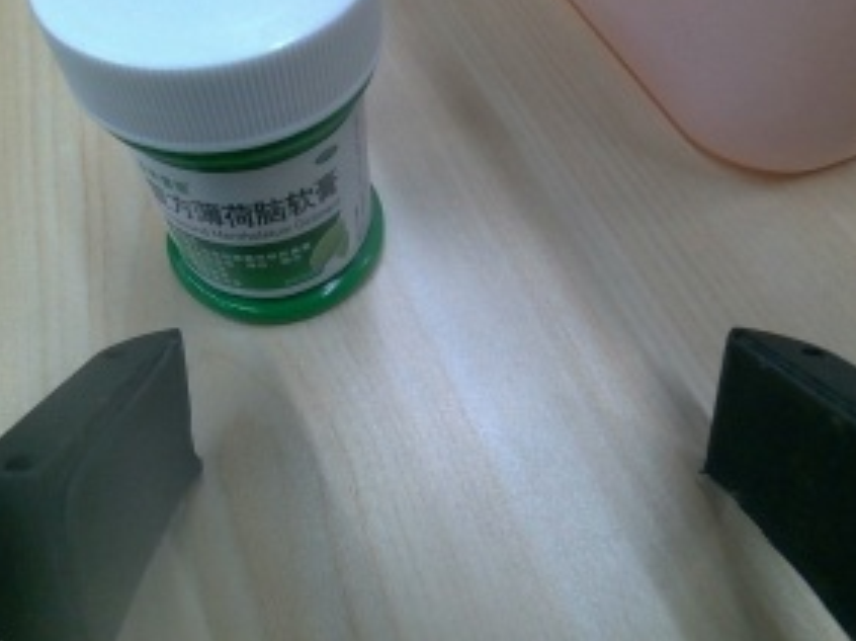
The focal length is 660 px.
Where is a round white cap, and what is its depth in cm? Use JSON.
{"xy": [214, 53], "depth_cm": 6.6}
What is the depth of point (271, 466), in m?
0.102
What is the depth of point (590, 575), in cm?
9.3
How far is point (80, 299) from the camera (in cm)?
11.7
